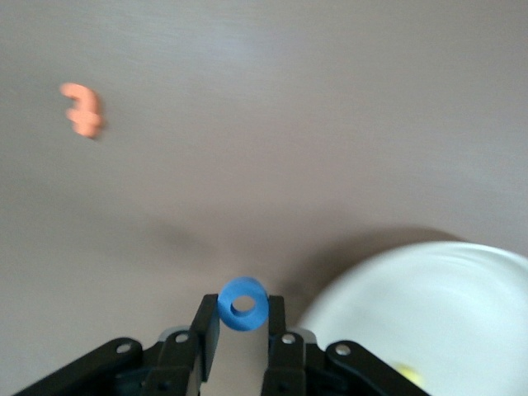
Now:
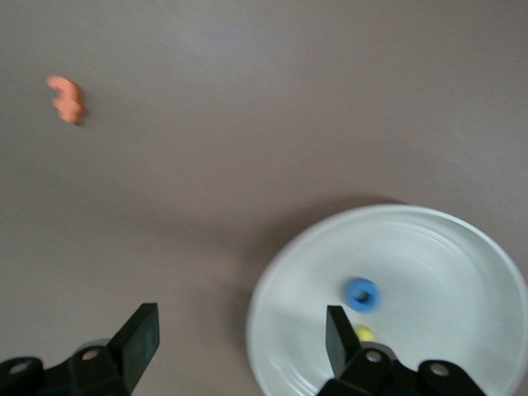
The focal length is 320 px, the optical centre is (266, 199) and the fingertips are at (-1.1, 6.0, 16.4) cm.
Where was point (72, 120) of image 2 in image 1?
[89, 134]
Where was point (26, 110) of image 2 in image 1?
[34, 121]
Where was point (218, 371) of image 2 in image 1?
out of view
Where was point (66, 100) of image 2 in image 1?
[83, 111]
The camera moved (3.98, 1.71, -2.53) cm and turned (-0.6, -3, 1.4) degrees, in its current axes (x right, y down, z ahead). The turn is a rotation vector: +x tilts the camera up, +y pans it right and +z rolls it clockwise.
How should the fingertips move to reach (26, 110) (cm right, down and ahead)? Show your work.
In image 1: (34, 121)
Lens distortion: small
Without the rotation = (34, 121) rotated by (0.6, 3, -1.4) degrees = (56, 126)
Parallax in x = 56 - 26 = 30 px
Pixels from centre = 56 - 266 = -210 px
Depth = (focal length * move right - pixels from centre * move ahead) / parallax = (320 * 3.98 - (-210) * (-2.53)) / 30 = (1273.6 - 531.3) / 30 = 742.3 / 30 = 24.7 cm
Right of the camera: about -18.7 cm
Down from the camera: about -6.9 cm
Offset = (right, down, depth) - fingertips = (-18.7, -6.9, 24.7) - (-1.1, 6.0, 16.4) = (-17.6, -12.9, 8.3) cm
Between the fingers? no
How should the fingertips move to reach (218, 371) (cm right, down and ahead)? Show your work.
In image 1: out of view, so can't triangulate
Depth: about 26.9 cm
Right of the camera: about -4.1 cm
Down from the camera: about 14.6 cm
Offset = (right, down, depth) - fingertips = (-4.1, 14.6, 26.9) - (-1.1, 6.0, 16.4) = (-3.0, 8.6, 10.5) cm
Between the fingers? no
